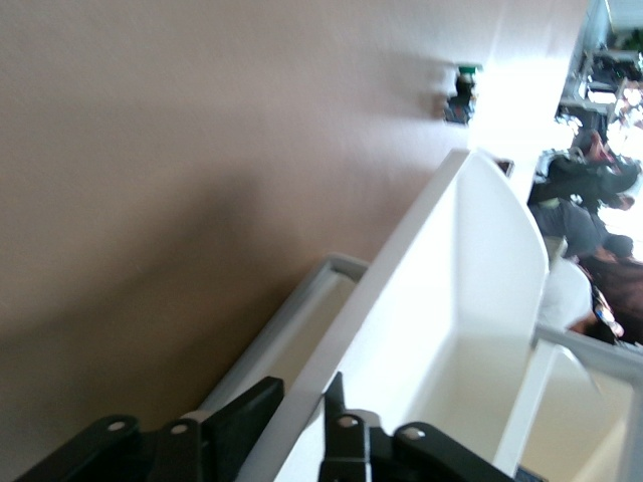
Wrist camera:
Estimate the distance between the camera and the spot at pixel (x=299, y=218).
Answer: 356 mm
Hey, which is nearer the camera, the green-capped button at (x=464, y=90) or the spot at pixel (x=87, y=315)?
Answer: the spot at pixel (x=87, y=315)
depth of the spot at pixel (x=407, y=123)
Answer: 465 mm
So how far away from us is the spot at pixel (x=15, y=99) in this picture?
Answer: 171 mm
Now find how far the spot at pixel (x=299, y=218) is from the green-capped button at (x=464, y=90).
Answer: 332 mm
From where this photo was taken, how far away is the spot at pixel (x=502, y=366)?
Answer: 331 mm
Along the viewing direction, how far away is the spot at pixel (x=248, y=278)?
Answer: 327 mm
